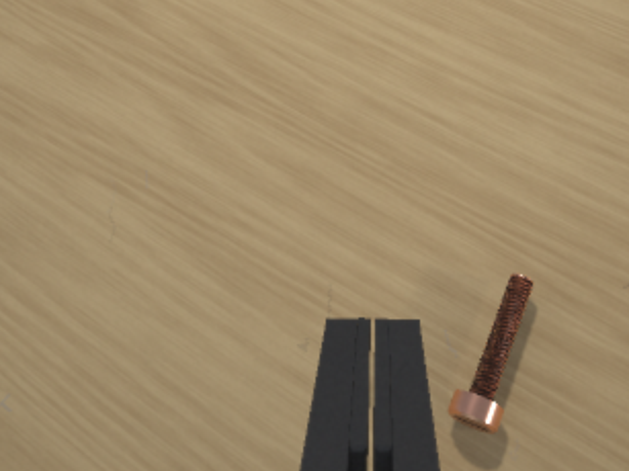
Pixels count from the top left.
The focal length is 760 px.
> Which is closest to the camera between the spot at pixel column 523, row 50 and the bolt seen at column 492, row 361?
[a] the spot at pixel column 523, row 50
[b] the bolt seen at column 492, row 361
[b] the bolt seen at column 492, row 361
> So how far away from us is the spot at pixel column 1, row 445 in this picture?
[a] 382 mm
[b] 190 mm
[b] 190 mm
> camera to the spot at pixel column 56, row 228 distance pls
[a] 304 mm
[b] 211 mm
[b] 211 mm
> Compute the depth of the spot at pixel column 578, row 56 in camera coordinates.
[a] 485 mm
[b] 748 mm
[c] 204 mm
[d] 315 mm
[c] 204 mm
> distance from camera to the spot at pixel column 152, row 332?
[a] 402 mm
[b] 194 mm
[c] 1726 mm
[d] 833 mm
[b] 194 mm
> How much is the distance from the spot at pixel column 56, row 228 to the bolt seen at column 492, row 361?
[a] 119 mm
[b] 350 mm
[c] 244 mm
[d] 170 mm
[a] 119 mm
